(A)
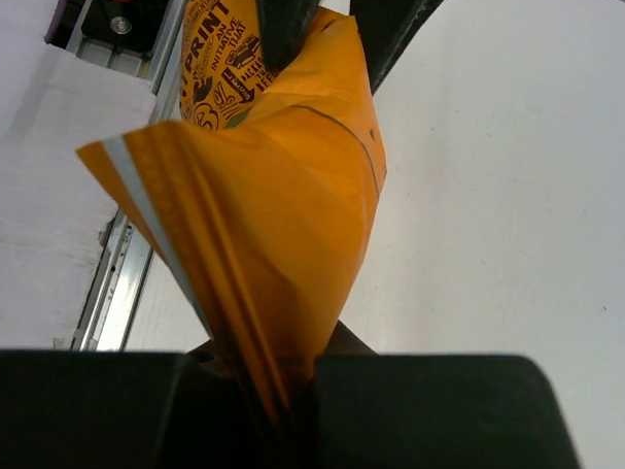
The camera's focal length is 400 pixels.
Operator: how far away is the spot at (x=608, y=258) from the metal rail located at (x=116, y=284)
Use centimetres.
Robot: 58.5 cm
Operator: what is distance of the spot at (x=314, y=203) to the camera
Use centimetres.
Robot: 7.8 cm
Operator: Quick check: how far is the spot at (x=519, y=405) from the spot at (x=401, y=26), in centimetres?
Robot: 17.4 cm
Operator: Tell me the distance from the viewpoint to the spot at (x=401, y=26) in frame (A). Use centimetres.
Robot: 17.1 cm
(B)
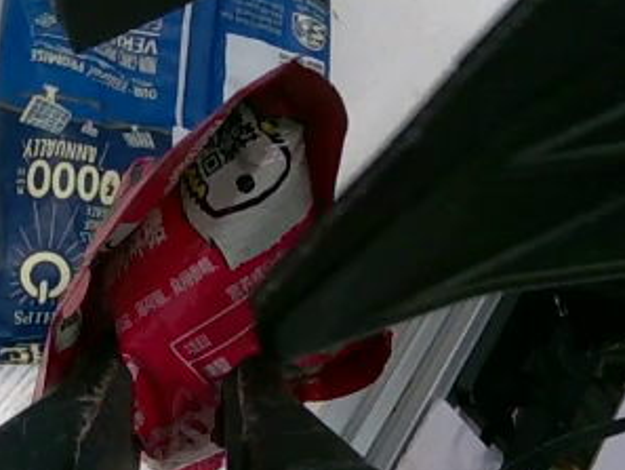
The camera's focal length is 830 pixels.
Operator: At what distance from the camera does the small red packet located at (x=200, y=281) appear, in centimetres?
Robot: 12.2 cm
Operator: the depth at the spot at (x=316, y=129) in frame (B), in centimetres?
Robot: 12.7 cm
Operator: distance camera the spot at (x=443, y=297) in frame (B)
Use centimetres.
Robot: 10.6 cm
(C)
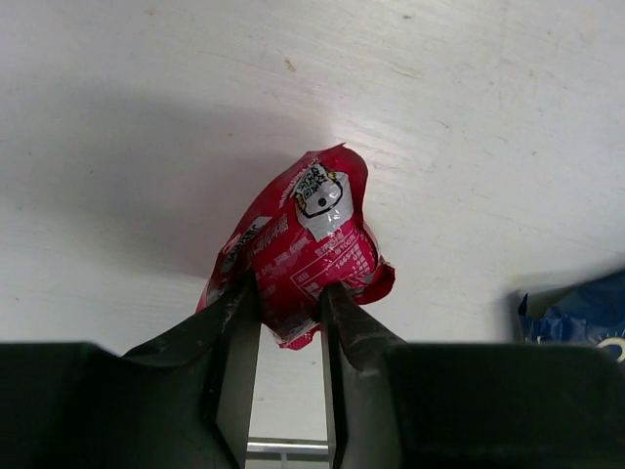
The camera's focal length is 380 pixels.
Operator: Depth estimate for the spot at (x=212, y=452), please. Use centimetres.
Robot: 7.7 cm
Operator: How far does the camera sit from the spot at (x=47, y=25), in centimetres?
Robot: 10.5 cm
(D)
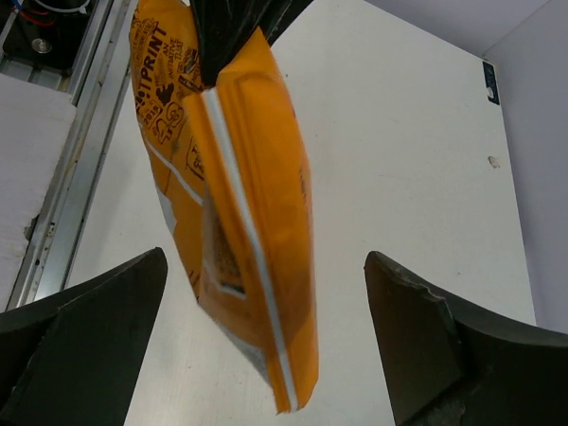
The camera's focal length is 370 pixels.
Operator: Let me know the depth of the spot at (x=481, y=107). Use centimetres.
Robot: 76.4 cm
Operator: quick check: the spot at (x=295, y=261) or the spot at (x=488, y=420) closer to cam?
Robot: the spot at (x=488, y=420)
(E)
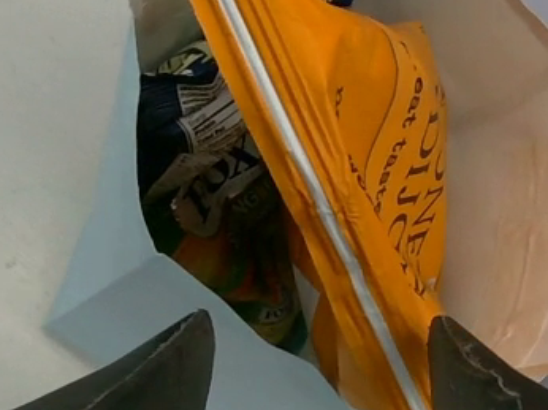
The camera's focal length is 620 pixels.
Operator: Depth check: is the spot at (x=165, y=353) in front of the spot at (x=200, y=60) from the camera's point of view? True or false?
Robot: true
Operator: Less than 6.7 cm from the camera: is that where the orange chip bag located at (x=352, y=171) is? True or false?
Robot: false
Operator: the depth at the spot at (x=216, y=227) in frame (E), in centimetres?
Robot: 33.9 cm
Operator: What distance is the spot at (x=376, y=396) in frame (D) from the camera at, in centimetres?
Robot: 45.6 cm
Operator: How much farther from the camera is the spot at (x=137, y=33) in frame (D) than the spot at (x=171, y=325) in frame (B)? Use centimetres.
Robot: 12.8 cm
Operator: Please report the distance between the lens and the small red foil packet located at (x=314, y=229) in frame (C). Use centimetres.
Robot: 11.6 cm
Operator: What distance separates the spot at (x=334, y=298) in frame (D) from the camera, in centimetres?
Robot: 47.8 cm
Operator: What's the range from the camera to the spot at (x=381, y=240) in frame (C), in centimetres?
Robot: 15.8 cm
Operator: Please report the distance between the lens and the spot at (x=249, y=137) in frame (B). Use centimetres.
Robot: 12.6 cm
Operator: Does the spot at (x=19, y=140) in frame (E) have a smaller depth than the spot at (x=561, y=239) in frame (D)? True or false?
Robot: true
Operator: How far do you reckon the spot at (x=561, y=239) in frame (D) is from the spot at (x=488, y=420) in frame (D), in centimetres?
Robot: 71.2 cm
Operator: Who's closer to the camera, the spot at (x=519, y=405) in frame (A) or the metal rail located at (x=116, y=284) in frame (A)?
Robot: the spot at (x=519, y=405) in frame (A)
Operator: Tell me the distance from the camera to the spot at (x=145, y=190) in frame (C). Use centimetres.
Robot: 13.4 cm
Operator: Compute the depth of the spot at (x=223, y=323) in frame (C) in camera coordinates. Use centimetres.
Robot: 9.1 cm
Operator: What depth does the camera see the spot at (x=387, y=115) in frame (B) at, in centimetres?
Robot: 39.3 cm
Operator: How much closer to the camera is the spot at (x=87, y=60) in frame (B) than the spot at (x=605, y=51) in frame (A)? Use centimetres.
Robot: 33.1 cm
